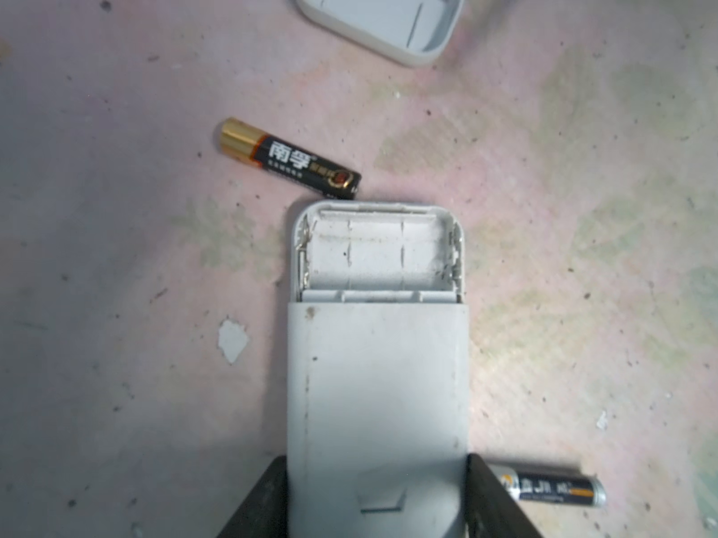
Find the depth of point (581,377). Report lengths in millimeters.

108 millimeters

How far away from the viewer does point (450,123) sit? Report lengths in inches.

4.5 inches

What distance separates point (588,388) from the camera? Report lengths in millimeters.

108 millimeters

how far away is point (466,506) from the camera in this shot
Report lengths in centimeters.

8.1 centimeters

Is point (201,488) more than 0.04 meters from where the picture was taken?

yes

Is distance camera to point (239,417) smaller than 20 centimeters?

yes

